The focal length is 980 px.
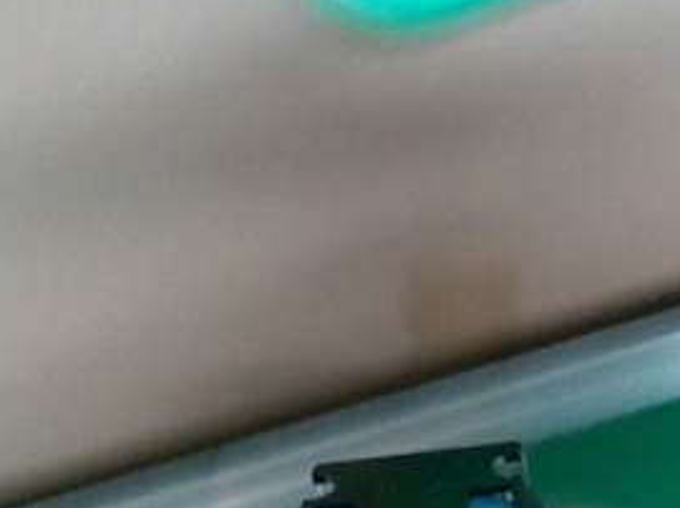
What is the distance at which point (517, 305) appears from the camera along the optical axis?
0.245 metres

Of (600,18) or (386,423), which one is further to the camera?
(600,18)

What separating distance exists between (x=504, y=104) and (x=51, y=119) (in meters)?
0.107

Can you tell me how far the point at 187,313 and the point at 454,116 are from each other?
83mm

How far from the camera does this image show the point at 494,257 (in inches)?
9.52

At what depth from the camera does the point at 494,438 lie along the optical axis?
0.186 metres

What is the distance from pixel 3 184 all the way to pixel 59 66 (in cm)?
3.2

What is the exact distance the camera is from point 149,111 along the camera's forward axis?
0.788ft

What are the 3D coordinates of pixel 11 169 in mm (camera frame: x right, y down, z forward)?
(-77, -20, 248)

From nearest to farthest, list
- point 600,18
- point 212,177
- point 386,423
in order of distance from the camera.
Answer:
1. point 386,423
2. point 600,18
3. point 212,177

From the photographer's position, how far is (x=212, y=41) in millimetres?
234

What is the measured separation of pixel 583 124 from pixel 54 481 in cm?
16.6

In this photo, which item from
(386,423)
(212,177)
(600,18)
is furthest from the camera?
(212,177)

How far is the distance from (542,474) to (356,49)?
0.354 ft

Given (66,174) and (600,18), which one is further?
(66,174)

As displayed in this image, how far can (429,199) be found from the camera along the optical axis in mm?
239

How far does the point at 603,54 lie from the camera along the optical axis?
0.225 m

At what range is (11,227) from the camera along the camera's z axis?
252 millimetres

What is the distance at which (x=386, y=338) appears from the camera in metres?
0.251

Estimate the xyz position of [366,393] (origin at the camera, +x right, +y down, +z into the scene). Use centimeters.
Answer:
(0.7, 3.6, 25.6)

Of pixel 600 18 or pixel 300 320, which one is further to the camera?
pixel 300 320

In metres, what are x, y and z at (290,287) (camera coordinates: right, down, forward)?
(-0.011, 0.008, 0.250)

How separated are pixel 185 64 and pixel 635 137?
108 millimetres
